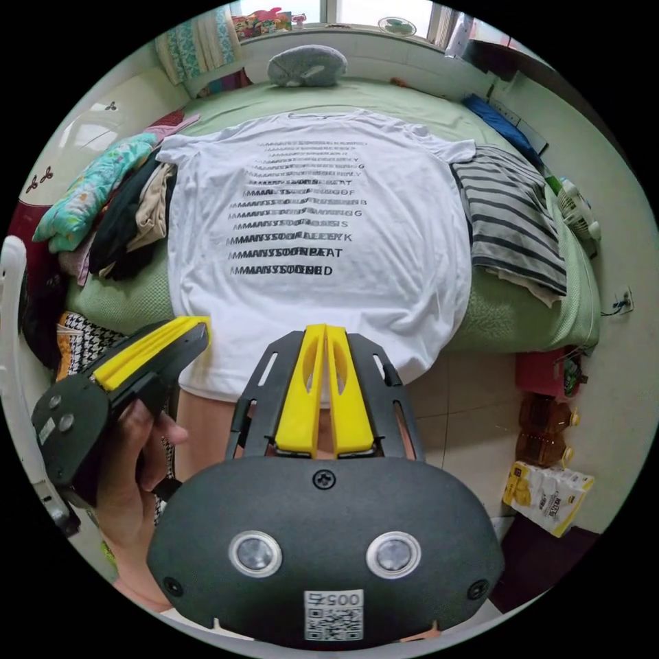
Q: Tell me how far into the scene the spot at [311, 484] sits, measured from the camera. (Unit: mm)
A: 43 mm
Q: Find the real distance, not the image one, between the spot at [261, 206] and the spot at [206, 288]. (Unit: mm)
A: 169 mm
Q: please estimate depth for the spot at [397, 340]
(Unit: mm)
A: 264 mm
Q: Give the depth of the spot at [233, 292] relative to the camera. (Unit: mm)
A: 267 mm
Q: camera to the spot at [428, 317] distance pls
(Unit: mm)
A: 263 mm
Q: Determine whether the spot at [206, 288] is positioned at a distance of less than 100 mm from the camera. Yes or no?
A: no
